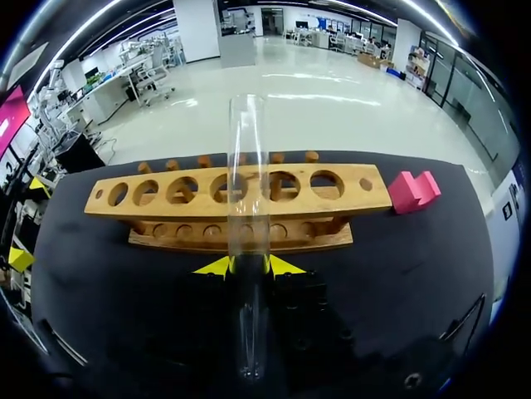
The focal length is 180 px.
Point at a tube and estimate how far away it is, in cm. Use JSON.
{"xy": [247, 182], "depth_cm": 9.0}
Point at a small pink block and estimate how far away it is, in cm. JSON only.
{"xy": [404, 199], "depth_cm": 15.5}
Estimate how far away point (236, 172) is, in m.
0.092
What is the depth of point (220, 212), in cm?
9.3
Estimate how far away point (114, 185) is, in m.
0.108
